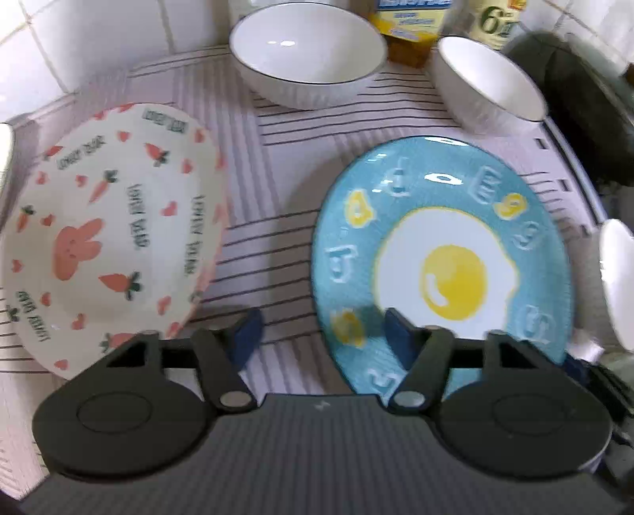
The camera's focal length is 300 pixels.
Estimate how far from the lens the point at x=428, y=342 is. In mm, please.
Around 88 mm.
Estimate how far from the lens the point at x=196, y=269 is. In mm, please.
Around 157 mm.
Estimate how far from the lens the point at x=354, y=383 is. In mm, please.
Around 130 mm.
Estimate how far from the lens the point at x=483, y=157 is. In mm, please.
Around 190 mm.
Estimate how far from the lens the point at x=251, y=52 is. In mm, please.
Around 191 mm.
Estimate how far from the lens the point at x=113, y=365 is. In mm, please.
Around 68 mm.
